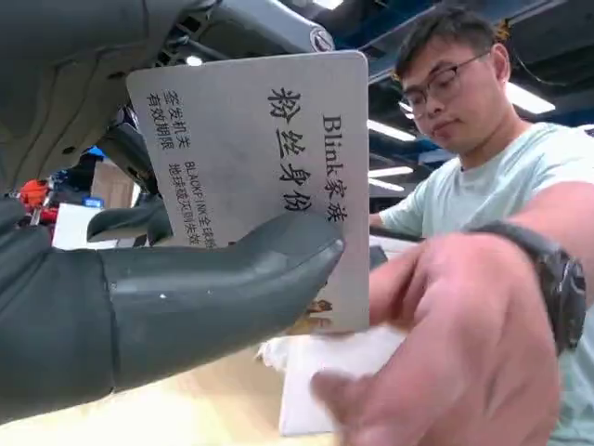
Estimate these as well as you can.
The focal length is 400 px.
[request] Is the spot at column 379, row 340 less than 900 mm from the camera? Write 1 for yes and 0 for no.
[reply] 1
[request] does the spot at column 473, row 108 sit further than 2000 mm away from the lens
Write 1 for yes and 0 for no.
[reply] 0
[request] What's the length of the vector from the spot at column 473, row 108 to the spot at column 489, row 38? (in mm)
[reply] 101 mm
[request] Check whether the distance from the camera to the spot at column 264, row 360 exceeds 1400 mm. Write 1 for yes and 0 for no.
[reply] 0
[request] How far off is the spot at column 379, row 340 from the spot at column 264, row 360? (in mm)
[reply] roughly 320 mm
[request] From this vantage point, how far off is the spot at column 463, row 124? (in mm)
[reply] Estimated at 643 mm.
